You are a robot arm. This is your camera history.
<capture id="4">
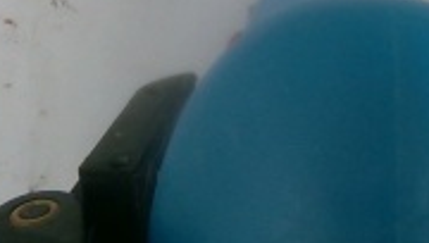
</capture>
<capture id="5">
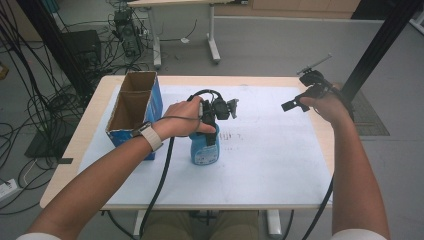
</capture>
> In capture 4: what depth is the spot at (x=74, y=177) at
About 24.9 cm
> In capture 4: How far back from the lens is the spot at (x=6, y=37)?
About 23.2 cm
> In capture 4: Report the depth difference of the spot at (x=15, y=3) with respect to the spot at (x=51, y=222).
About 15.1 cm
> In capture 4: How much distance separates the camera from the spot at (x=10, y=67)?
About 23.7 cm
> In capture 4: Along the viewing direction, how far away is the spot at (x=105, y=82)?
About 23.2 cm
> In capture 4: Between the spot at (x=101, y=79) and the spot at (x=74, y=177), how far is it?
About 4.9 cm
